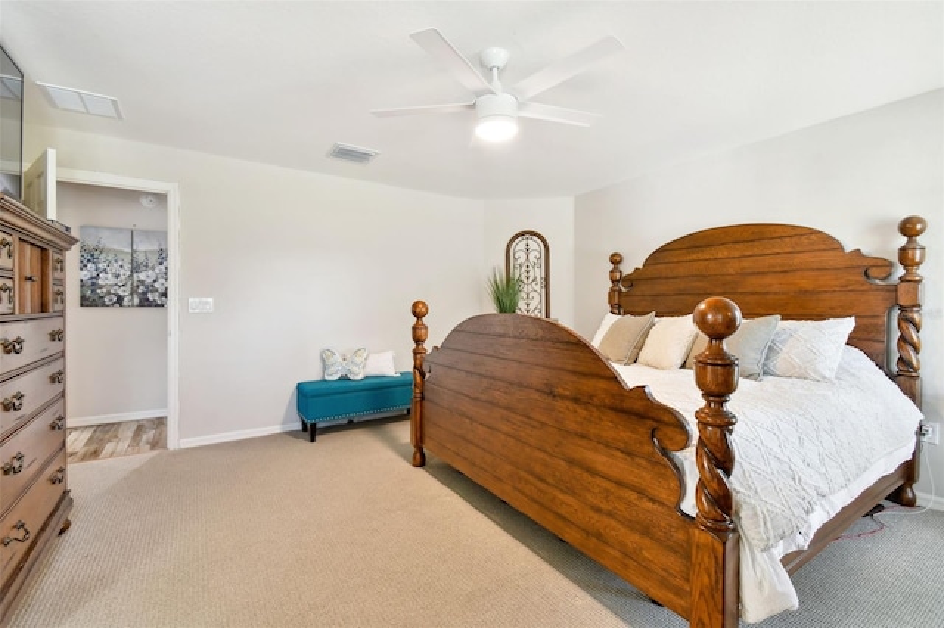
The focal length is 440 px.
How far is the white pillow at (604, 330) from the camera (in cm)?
357.2
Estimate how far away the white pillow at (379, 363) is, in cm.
414.1
